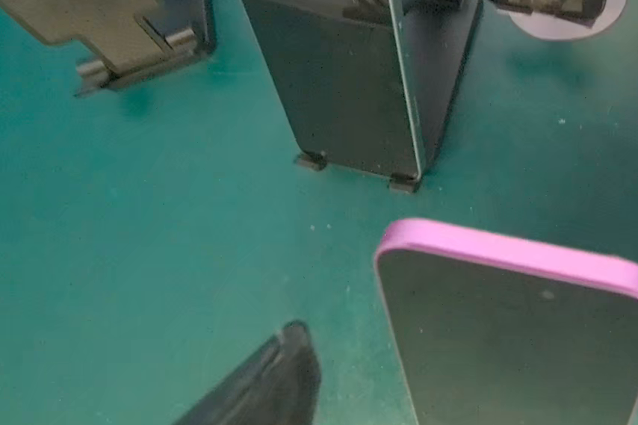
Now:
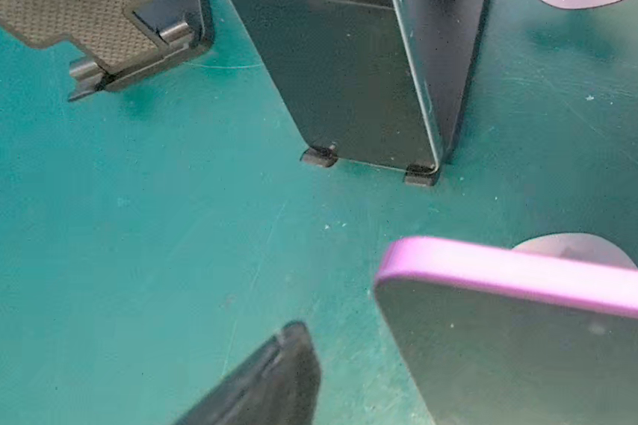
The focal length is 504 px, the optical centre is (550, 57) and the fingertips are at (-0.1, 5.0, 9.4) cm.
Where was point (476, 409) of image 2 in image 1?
[448, 385]
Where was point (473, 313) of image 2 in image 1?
[456, 284]
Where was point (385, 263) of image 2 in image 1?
[385, 239]
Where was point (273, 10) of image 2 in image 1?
[284, 26]
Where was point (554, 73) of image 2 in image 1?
[530, 97]
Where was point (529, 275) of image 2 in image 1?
[504, 250]
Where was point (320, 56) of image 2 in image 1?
[322, 69]
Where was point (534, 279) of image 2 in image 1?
[503, 252]
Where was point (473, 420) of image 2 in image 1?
[444, 396]
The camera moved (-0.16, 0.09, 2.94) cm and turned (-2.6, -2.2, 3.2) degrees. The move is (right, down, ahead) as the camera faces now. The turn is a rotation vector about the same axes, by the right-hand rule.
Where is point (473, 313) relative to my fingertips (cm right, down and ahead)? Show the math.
Match in image 1: (456, 284)
Lens distortion: small
With the camera's turn undone = (456, 284) rotated by (2.6, 2.2, -3.2) degrees = (489, 260)
Disparity in y = 260 - 313 = -53 px
Pixels from centre = 260 - 57 = 203 px
Depth = (focal length · move down - pixels from centre · move ahead) / disparity = (504 · 0.09 - 203 · 2.94) / (-53) = (45.36 - 596.82) / (-53) = -551.46 / (-53) = 10.4 cm
Right of the camera ≈ -1.6 cm
Down from the camera ≈ 5.0 cm
Offset = (right, down, depth) - fingertips = (-1.6, 5.0, 10.4) - (-0.1, 5.0, 9.4) = (-1.5, 0.0, 1.0) cm
Between the fingers? maybe
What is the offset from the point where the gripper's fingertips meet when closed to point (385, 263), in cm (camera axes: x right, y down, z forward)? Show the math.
Match in image 1: (385, 239)
Lens distortion: small
With the camera's turn undone = (385, 239) rotated by (2.6, 2.2, -3.2) degrees = (418, 220)
Disparity in y = 220 - 263 = -43 px
Pixels from centre = 220 - 57 = 163 px
Depth = (focal length · move down - pixels from centre · move ahead) / disparity = (504 · 0.09 - 163 · 2.94) / (-43) = (45.36 - 479.22) / (-43) = -433.86 / (-43) = 10.1 cm
Right of the camera ≈ -3.3 cm
Down from the camera ≈ 3.9 cm
Offset = (right, down, depth) - fingertips = (-3.3, 3.9, 10.1) - (-0.1, 5.0, 9.4) = (-3.2, -1.1, 0.7) cm
Between the fingers? maybe
